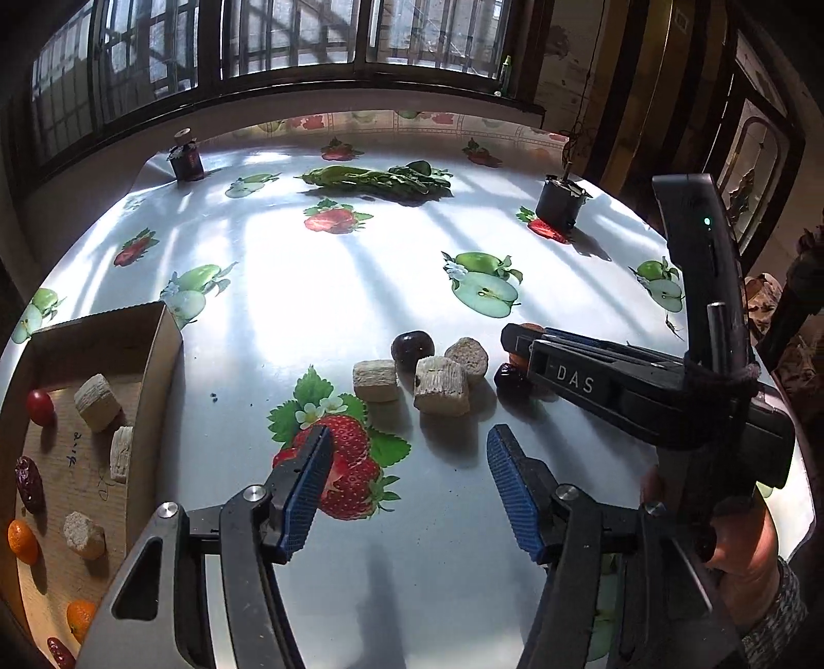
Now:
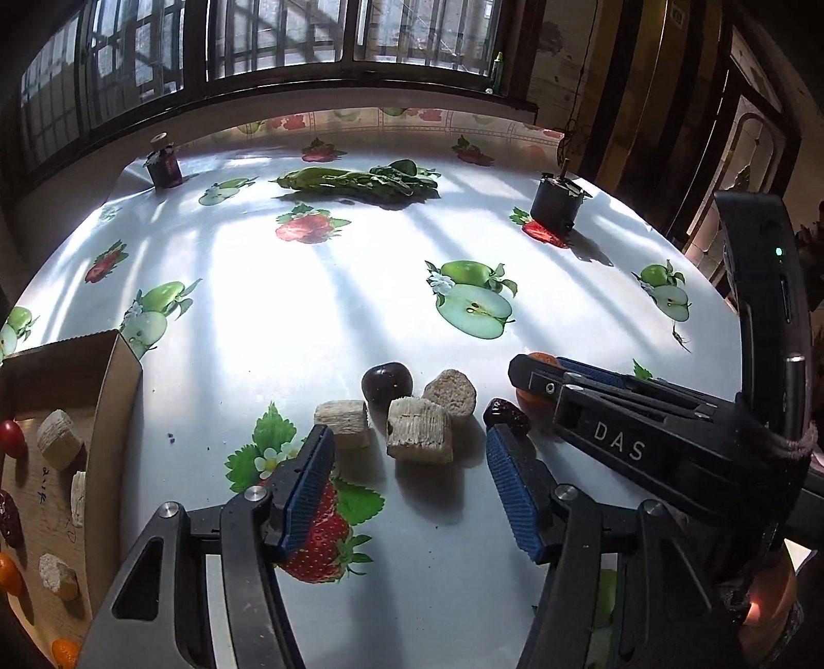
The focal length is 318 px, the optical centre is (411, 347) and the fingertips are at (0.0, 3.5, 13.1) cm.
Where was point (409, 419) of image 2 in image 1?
[434, 372]
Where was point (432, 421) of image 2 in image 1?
[453, 375]
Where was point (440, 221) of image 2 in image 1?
[453, 217]
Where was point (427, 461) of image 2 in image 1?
[446, 413]
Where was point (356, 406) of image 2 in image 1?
[388, 363]
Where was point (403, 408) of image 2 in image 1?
[429, 364]
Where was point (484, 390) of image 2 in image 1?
[494, 358]
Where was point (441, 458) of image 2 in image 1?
[459, 408]
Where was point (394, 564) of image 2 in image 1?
[418, 502]
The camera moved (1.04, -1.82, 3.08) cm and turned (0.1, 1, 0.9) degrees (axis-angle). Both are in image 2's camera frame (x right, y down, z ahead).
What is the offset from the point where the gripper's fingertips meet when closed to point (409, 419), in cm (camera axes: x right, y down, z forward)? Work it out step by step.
Match in image 1: (434, 372)
Lens distortion: small
Without the rotation = (434, 372) rotated by (-0.1, -1, -0.9) degrees = (429, 372)
Shift in y = 372 - 419 = -47 px
Pixels from centre = 372 - 347 = 25 px
Depth = (focal length * move down - pixels from centre * move ahead) / shift = (318 * (-1.82) - 25 * 3.08) / (-47) = (-578.76 - 77) / (-47) = -655.76 / (-47) = 14.0 cm
Right of the camera = (x - centre x) * depth / focal length = (409 - 411) * 14.0 / 318 = -0.1 cm
Down from the camera = (y - centre y) * depth / focal length = (419 - 347) * 14.0 / 318 = 3.2 cm
From the fingertips = (right, down, depth) - fingertips = (-0.1, 3.2, 14.0) - (0.0, 3.5, 13.1) = (-0.1, -0.3, 0.9) cm
Between the fingers? maybe
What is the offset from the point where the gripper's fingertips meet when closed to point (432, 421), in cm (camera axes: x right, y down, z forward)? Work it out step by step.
Match in image 1: (453, 375)
Lens distortion: small
Without the rotation = (453, 375) rotated by (-0.1, -1, -0.9) degrees = (448, 375)
Shift in y = 375 - 421 = -46 px
Pixels from centre = 375 - 347 = 28 px
Depth = (focal length * move down - pixels from centre * move ahead) / shift = (318 * (-1.82) - 28 * 3.08) / (-46) = (-578.76 - 86.24) / (-46) = -665 / (-46) = 14.5 cm
Right of the camera = (x - centre x) * depth / focal length = (432 - 411) * 14.5 / 318 = 1.0 cm
Down from the camera = (y - centre y) * depth / focal length = (421 - 347) * 14.5 / 318 = 3.4 cm
From the fingertips = (right, down, depth) - fingertips = (1.0, 3.4, 14.5) - (0.0, 3.5, 13.1) = (1.0, -0.1, 1.4) cm
Between the fingers? maybe
